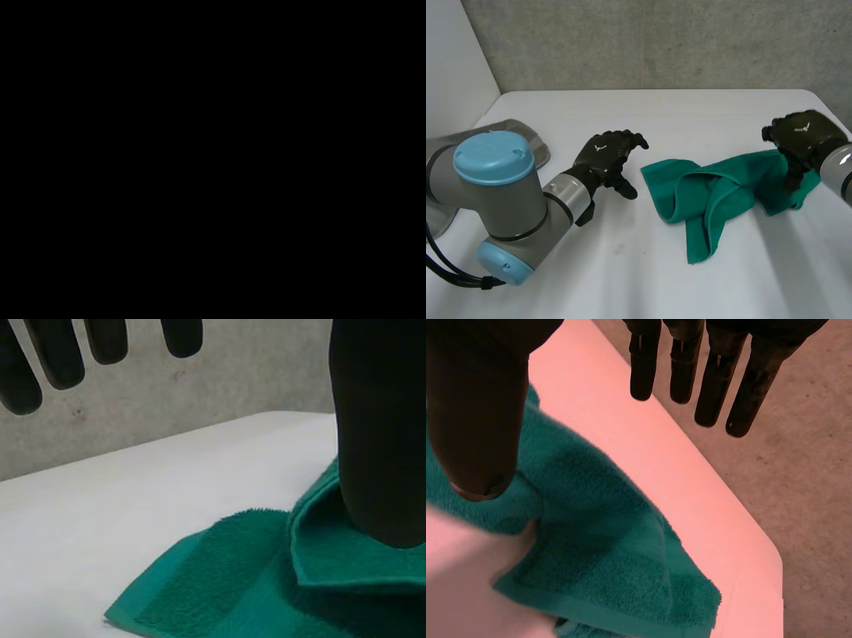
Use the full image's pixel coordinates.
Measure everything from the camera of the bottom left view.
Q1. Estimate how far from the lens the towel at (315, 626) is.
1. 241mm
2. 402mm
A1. 1

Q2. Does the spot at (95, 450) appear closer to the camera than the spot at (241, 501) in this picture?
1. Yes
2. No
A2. 2

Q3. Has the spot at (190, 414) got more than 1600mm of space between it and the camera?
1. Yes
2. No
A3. 2

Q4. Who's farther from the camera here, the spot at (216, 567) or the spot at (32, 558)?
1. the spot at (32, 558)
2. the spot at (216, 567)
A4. 1

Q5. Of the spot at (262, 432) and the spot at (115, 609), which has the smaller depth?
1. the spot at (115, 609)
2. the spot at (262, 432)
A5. 1

